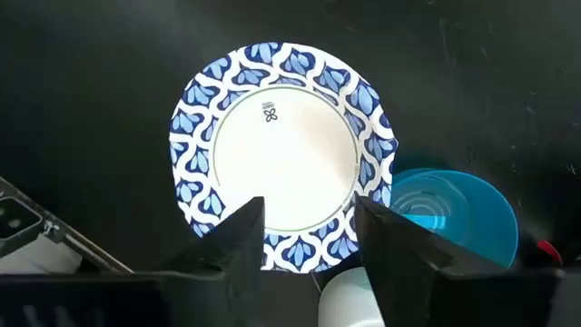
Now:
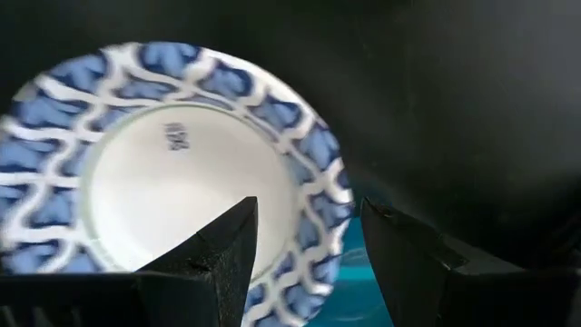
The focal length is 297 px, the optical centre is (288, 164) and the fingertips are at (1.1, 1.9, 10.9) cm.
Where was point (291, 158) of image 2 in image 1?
[349, 115]
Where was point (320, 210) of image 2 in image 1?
[372, 150]
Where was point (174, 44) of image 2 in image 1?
[266, 43]
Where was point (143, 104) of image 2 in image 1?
[248, 89]
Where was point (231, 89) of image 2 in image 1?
[301, 65]
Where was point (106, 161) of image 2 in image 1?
[226, 132]
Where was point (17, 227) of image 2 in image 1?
[182, 170]
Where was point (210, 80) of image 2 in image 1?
[288, 61]
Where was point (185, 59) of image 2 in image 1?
[272, 50]
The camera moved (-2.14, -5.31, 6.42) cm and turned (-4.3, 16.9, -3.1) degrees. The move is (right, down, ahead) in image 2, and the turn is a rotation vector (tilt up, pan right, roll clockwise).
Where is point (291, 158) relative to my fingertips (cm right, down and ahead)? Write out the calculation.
Match in image 1: (349, 115)
Lens distortion: small
With the camera's turn undone = (349, 115) rotated by (4.3, -16.9, 3.1) degrees = (264, 94)
Disparity in y = 94 - 158 = -64 px
Pixels from centre = 94 - 164 = -70 px
Depth = (focal length * move down - pixels from centre * move ahead) / disparity = (297 * (-5.31) - (-70) * 6.42) / (-64) = (-1577.07 - (-449.4)) / (-64) = -1127.67 / (-64) = 17.6 cm
Right of the camera = (x - centre x) * depth / focal length = (291 - 288) * 17.6 / 297 = 0.2 cm
Down from the camera = (y - centre y) * depth / focal length = (158 - 164) * 17.6 / 297 = -0.4 cm
Offset = (right, down, depth) - fingertips = (0.2, -0.4, 17.6) - (1.1, 1.9, 10.9) = (-0.9, -2.3, 6.7) cm
If I closed now, would that point be between the fingertips? no
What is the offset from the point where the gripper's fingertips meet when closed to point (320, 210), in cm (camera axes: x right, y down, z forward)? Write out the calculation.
Match in image 1: (372, 150)
Lens distortion: small
With the camera's turn undone = (372, 150) rotated by (4.3, -16.9, 3.1) degrees = (284, 130)
Disparity in y = 130 - 210 = -80 px
Pixels from centre = 130 - 164 = -34 px
Depth = (focal length * move down - pixels from centre * move ahead) / disparity = (297 * (-5.31) - (-34) * 6.42) / (-80) = (-1577.07 - (-218.28)) / (-80) = -1358.79 / (-80) = 17.0 cm
Right of the camera = (x - centre x) * depth / focal length = (320 - 288) * 17.0 / 297 = 1.8 cm
Down from the camera = (y - centre y) * depth / focal length = (210 - 164) * 17.0 / 297 = 2.6 cm
Offset = (right, down, depth) - fingertips = (1.8, 2.6, 17.0) - (1.1, 1.9, 10.9) = (0.7, 0.7, 6.1) cm
If I closed now, would that point be between the fingertips? no
